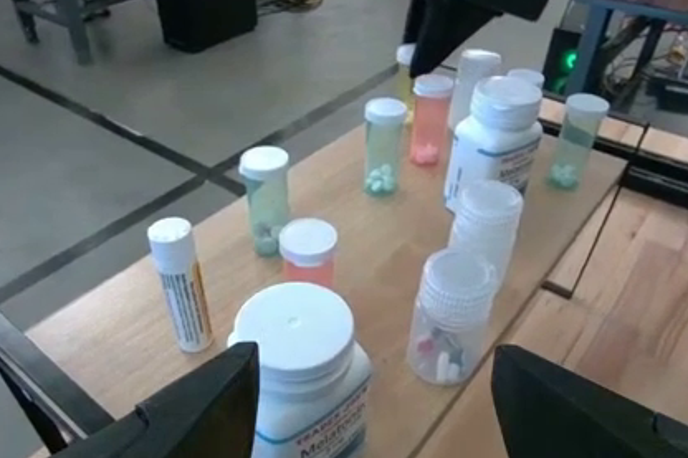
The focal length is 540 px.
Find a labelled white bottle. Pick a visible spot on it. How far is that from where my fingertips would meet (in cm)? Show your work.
Where the fingertips would meet: at (387, 370), depth ≈ 11.0 cm
Labelled white bottle: at (496, 138), depth ≈ 31.3 cm
Ahead = object depth - fingertip depth = 31.3 - 11.0 = 20.3 cm
Right of the fingertips ≈ 8.3 cm
Down from the fingertips ≈ -10.1 cm
Straight-line distance = sqrt(ahead^2 + right^2 + down^2) = sqrt(20.3^2 + 8.3^2 + (-10.1)^2) = 24.1 cm
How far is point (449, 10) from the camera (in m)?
0.36
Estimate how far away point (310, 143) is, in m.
2.37
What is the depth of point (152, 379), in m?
0.26
